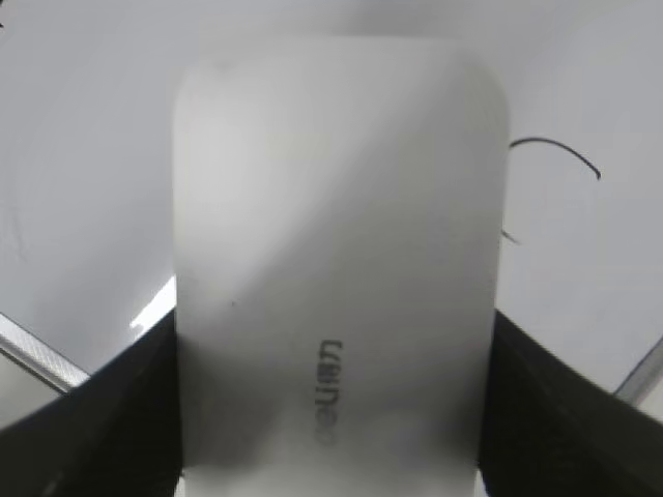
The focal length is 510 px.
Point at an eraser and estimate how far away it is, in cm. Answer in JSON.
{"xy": [342, 186], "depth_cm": 8.9}
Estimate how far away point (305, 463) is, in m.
0.097
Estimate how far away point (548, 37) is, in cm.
31.8
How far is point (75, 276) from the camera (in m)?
0.304
